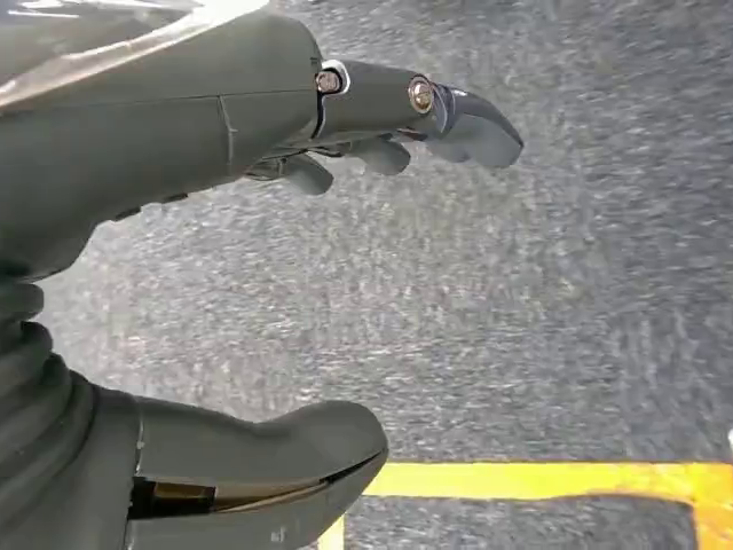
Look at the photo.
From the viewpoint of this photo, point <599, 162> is 0.643 meters away.
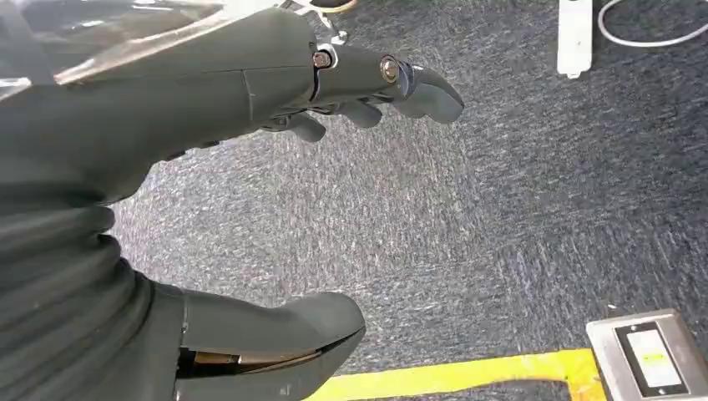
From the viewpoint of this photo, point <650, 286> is 0.519 meters away.
